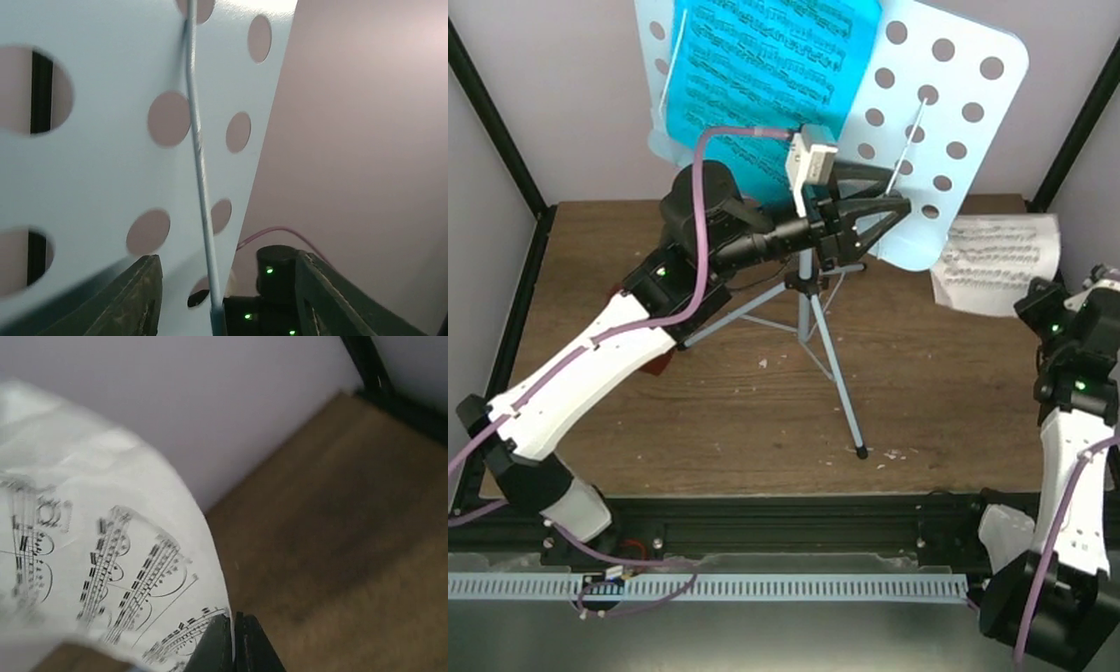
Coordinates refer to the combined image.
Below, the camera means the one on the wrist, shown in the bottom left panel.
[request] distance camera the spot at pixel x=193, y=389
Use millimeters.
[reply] 506 mm from the camera.
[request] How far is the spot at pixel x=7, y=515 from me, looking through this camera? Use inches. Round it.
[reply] It's 5 in away.
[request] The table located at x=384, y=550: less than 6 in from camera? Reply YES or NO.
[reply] NO
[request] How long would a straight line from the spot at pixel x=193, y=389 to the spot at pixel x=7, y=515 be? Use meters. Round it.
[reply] 0.41 m
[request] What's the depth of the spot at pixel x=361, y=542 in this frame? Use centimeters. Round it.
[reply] The spot at pixel x=361, y=542 sits about 38 cm away.
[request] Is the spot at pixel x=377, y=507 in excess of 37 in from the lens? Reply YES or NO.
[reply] NO
